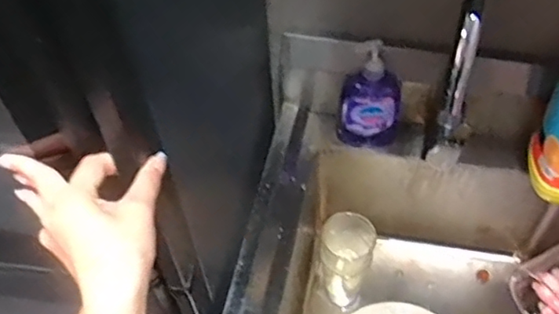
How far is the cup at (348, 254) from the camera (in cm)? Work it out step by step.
Edge pixels: (355, 212), (333, 304)
True size ≈ 16.0 cm
Apparent size = √((355 − 333)² + (304 − 212)²) = 95 px
Focal length ≈ 560 px
Distance from the camera = focal length × true size ÷ apparent size = 560 × 16.0 ÷ 95 = 94.3 cm
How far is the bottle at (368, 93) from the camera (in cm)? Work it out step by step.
Edge pixels: (376, 39), (365, 146)
True size ≈ 16.6 cm
Apparent size = √((376 − 365)² + (146 − 39)²) = 108 px
Distance from the camera = focal length × true size ÷ apparent size = 560 × 16.6 ÷ 108 = 86.1 cm
